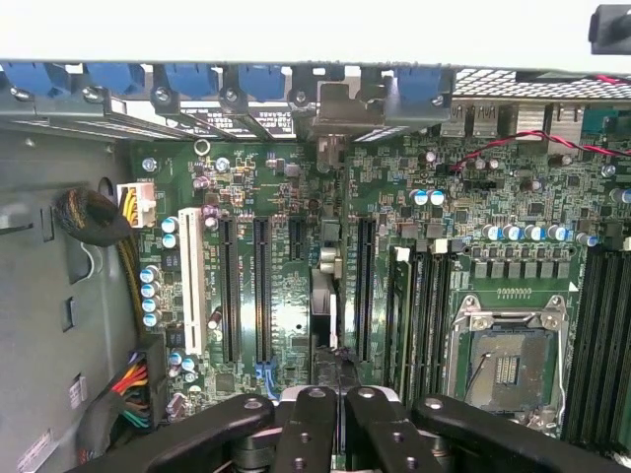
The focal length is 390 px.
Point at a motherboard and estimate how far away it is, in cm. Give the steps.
Pixel: (417, 258)
Opposite edges: (142, 269), (583, 285)
Span in the image = √((583 − 142)² + (285 − 269)²) = 441 px
True span ≈ 27.0 cm
Distance = focal length × true span ÷ span in the image = 390 × 27.0 ÷ 441 = 23.9 cm
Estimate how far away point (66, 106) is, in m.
0.112
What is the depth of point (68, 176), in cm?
17.3
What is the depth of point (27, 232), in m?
0.149
